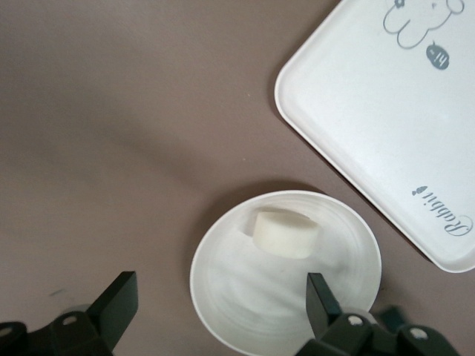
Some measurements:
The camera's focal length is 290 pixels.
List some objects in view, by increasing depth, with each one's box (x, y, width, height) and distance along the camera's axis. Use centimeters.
- white rectangular tray: [275, 0, 200, 272]; 27.0 cm
- white cylindrical block: [253, 211, 66, 48]; 28.8 cm
- white round plate: [190, 191, 191, 165]; 32.4 cm

